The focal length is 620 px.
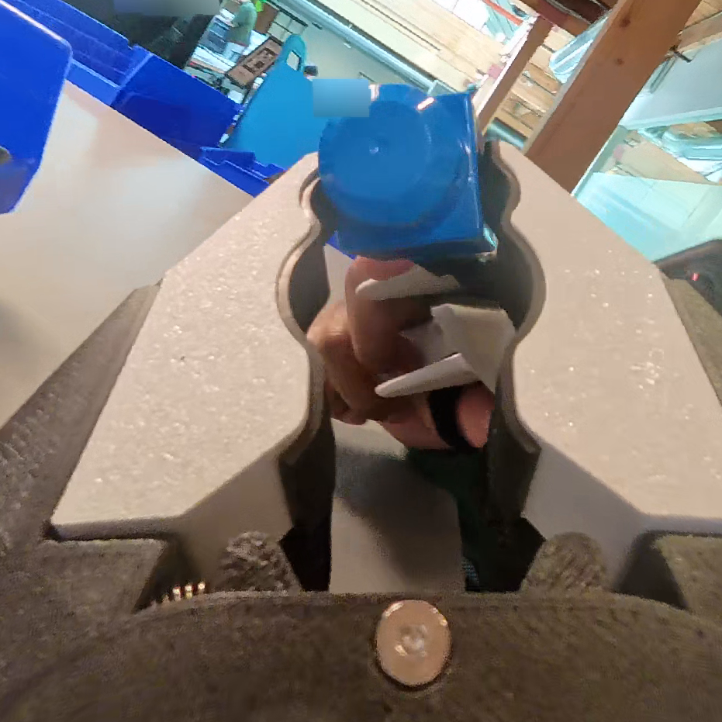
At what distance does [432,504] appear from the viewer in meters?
0.337

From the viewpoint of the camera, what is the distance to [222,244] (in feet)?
0.338

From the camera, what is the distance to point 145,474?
0.074 m

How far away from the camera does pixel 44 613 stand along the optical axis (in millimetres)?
65

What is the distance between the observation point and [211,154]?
0.765 meters

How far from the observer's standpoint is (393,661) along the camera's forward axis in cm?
5.9

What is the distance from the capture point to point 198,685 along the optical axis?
2.21 inches

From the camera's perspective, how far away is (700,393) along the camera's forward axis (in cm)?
7.6
